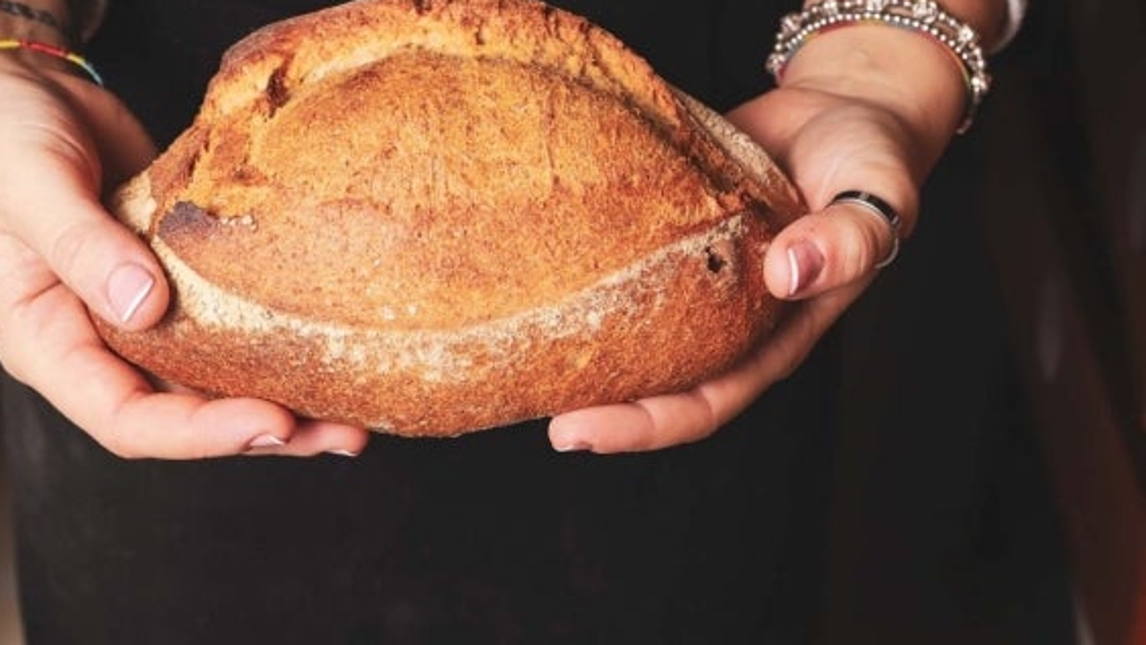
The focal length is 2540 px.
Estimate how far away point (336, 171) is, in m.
0.677
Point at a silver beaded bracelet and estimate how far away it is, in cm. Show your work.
Location: (898, 19)
Edges: (780, 19), (982, 51)
Size in the image = sqrt((982 - 780)**2 + (51 - 19)**2) = 205 px
Real size ~ 6.3 cm
Depth = focal length * real size / size in the image = 2540 * 6.3 / 205 = 78.1 cm
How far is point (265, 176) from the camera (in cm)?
68.8
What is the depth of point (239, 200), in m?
0.687
